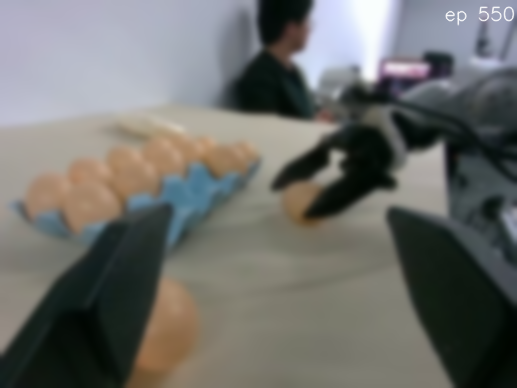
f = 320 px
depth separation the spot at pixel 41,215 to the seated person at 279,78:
91 cm
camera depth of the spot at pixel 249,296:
20 cm
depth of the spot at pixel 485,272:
6 cm
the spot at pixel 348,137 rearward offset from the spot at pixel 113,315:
22 cm
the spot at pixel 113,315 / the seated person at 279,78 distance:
118 cm
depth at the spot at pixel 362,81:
27 cm
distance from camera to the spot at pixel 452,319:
7 cm
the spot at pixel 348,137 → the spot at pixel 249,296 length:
17 cm
